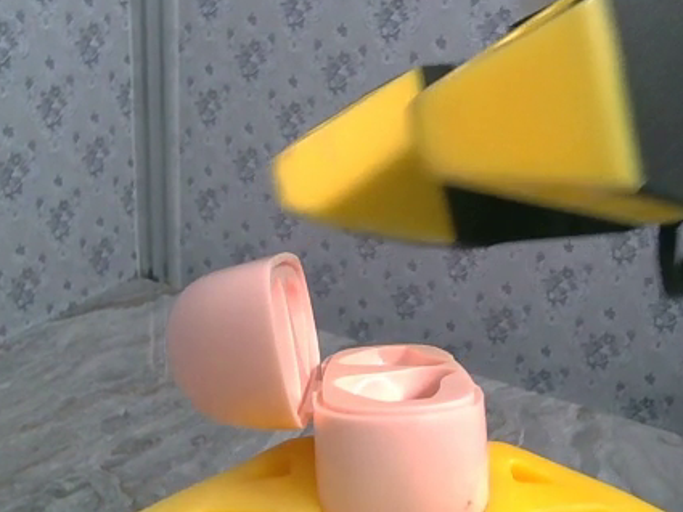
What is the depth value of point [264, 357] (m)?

0.078 meters

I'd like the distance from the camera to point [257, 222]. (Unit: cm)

83.2 centimeters

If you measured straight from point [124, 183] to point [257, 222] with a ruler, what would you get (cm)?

17.7 centimeters

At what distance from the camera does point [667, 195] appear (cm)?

10.8 centimeters

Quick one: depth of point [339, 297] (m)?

0.814 meters

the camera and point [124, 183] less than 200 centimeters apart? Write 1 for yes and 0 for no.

1

